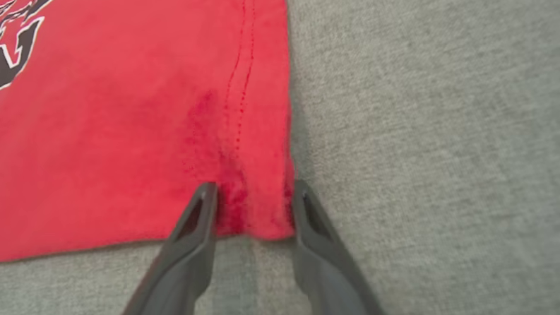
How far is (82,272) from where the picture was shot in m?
0.106

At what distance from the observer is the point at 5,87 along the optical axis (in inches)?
6.65

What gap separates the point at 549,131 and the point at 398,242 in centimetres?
4.2

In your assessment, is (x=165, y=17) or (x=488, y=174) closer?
(x=488, y=174)

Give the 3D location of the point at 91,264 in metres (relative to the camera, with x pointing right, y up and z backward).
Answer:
(-0.061, -0.035, -0.107)

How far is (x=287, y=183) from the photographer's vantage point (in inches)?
3.59

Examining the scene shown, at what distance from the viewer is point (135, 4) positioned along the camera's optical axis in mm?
151

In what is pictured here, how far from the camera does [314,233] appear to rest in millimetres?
76

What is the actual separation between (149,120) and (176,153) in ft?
0.058

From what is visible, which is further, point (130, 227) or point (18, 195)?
point (18, 195)

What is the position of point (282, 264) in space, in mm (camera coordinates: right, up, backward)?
(1, -27, -89)

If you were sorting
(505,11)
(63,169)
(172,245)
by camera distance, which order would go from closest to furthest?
(172,245) < (505,11) < (63,169)

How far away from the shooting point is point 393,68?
4.08 inches

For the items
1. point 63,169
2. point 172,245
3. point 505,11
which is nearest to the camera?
point 172,245

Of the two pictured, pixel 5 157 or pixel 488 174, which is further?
pixel 5 157

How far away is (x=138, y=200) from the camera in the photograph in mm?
105

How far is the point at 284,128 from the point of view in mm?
97

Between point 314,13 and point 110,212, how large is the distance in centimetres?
9.6

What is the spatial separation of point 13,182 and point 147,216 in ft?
0.253

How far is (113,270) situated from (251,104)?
0.220ft

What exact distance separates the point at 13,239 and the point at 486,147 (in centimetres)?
15.6

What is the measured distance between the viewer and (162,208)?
101 mm

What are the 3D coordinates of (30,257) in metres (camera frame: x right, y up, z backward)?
(-0.091, -0.037, -0.116)
